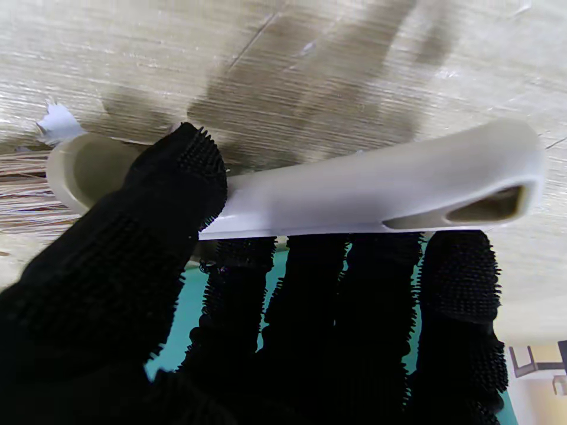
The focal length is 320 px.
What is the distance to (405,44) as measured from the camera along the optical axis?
77mm

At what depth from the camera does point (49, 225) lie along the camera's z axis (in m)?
0.157

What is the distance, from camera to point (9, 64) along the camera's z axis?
0.079 meters

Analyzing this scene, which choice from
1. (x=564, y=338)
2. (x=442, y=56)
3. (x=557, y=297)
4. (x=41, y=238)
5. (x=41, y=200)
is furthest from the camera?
(x=564, y=338)

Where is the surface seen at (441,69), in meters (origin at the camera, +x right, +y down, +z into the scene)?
(0.039, -0.036, 0.083)

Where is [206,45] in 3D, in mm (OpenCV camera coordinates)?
(-18, -39, 76)

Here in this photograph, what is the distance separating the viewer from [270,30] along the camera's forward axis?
7.4 cm

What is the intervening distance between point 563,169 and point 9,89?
0.594 feet

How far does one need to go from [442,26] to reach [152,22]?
6.4 cm

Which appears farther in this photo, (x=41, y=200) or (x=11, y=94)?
(x=41, y=200)

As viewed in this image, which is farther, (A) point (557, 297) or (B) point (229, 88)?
(A) point (557, 297)

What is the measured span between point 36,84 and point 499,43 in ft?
0.381

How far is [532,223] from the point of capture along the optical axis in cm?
16.0

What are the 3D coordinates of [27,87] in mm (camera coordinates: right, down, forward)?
(-69, -34, 85)

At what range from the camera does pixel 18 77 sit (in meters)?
0.082

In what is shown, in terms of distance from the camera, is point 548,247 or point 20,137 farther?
point 548,247

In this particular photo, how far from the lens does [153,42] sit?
2.96 inches

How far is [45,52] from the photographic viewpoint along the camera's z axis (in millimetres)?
76

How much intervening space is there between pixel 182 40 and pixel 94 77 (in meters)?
0.027

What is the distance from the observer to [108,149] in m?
0.102

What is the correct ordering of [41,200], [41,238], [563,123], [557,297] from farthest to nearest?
[557,297], [41,238], [41,200], [563,123]

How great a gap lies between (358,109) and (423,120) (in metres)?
0.021

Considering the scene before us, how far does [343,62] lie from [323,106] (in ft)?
0.046
